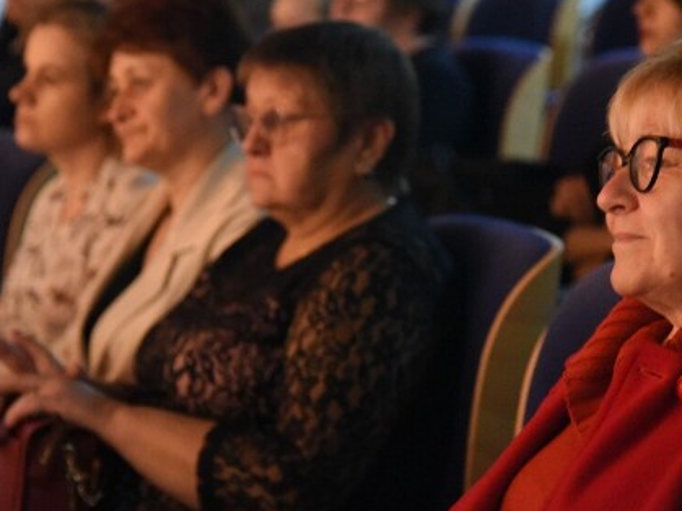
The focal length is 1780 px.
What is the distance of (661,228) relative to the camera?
173 cm

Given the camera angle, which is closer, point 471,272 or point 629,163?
point 629,163

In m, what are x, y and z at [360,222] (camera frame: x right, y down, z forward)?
(0.03, -0.05, 2.49)

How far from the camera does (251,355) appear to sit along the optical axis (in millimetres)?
2451

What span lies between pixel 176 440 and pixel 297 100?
49cm

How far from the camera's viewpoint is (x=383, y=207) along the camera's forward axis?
252cm

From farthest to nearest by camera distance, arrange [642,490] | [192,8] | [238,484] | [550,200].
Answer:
[550,200]
[192,8]
[238,484]
[642,490]

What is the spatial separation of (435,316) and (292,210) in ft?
0.92

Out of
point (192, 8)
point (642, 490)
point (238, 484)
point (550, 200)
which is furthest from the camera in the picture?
point (550, 200)

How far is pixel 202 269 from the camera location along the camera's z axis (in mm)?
2768

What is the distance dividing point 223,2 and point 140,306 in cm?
57

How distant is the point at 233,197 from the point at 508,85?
1825 mm

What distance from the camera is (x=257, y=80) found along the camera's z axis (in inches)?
99.1

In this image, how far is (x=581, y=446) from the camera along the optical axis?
5.83 ft

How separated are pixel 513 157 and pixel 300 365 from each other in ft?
7.23

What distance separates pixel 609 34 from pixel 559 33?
0.68 meters

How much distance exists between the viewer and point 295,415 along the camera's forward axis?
231 centimetres

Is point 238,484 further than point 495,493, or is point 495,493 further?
point 238,484

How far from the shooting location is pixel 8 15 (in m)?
5.89

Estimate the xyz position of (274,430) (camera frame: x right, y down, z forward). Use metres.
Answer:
(-0.09, 0.23, 2.38)

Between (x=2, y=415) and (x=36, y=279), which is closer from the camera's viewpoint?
(x=2, y=415)

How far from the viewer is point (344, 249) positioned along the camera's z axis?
2.42 m

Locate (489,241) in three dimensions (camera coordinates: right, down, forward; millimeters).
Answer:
(208, -19, 2501)
